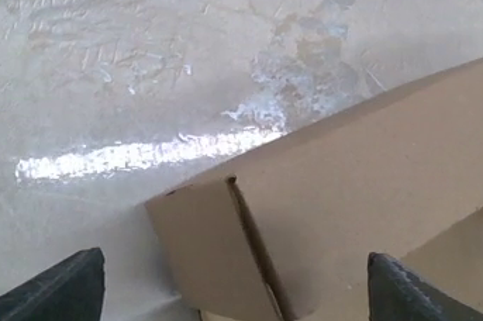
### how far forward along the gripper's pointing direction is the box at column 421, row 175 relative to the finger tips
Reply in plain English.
Depth-wise, along the approach, the box at column 421, row 175 lies in front of the fingers by 5.5cm.

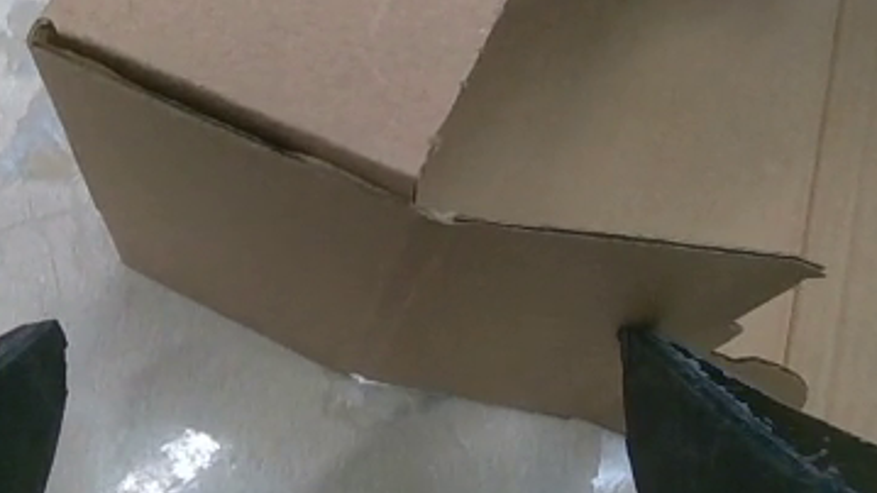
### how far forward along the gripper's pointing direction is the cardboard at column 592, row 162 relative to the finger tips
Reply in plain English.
Depth-wise, along the approach, the cardboard at column 592, row 162 lies in front of the fingers by 7.4cm.

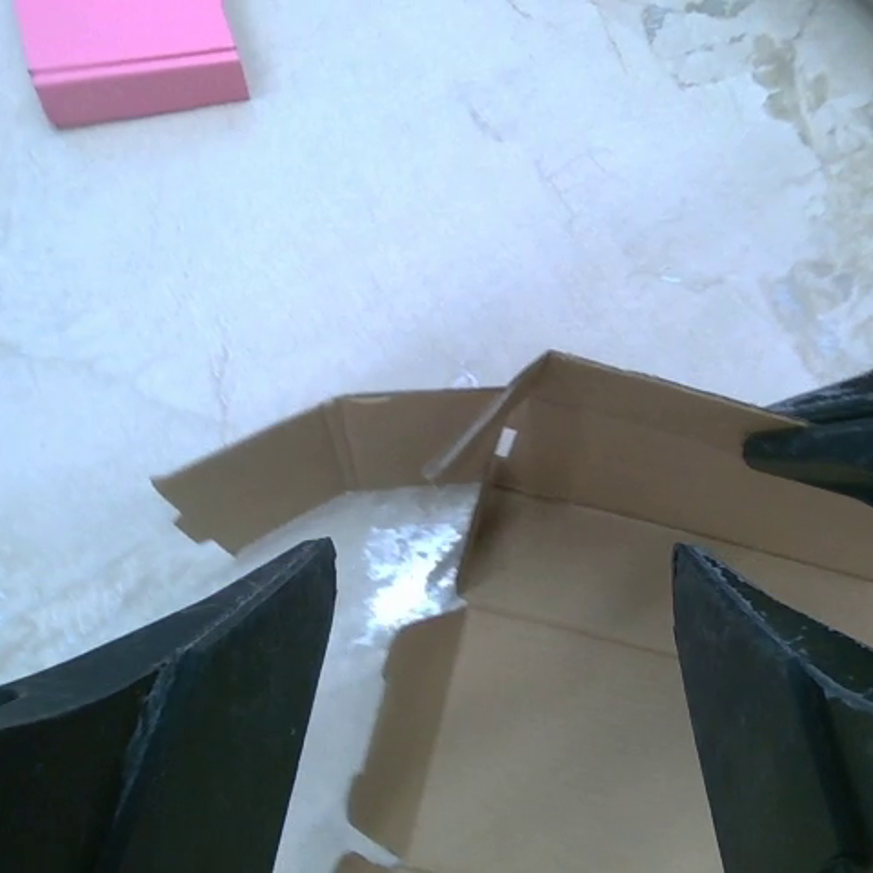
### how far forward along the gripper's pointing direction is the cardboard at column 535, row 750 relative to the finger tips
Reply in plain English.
Depth-wise, along the approach, the cardboard at column 535, row 750 lies in front of the fingers by 0.8cm.

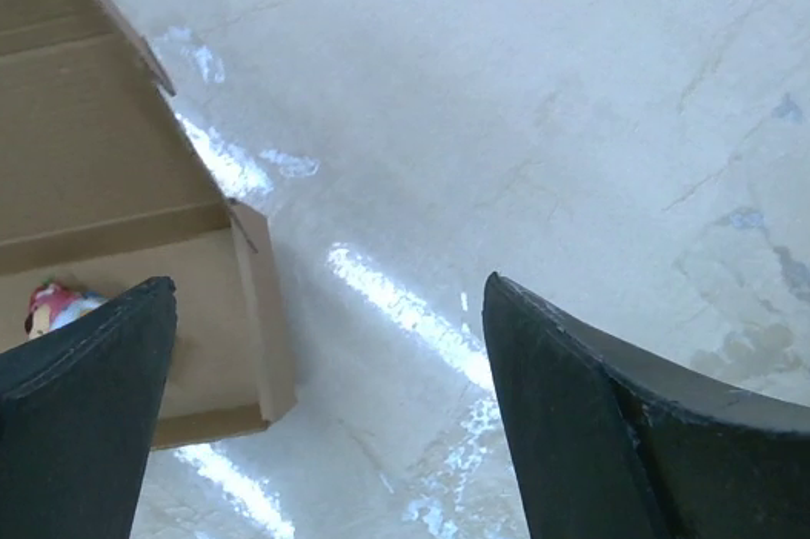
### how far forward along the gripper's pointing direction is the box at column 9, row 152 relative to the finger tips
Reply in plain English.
Depth-wise, along the approach, the box at column 9, row 152 lies in front of the fingers by 7.5cm.

